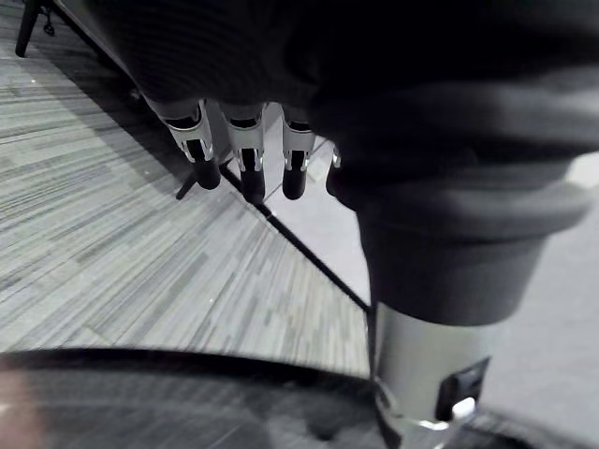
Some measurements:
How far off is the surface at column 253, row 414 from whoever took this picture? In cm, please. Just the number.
10.4
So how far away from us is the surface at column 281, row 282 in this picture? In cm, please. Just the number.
109.7
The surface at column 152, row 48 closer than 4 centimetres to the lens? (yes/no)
No.
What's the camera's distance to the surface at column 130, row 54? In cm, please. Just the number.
7.0
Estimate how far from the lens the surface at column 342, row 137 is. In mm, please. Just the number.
60
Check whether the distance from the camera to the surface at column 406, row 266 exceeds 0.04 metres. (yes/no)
Yes.
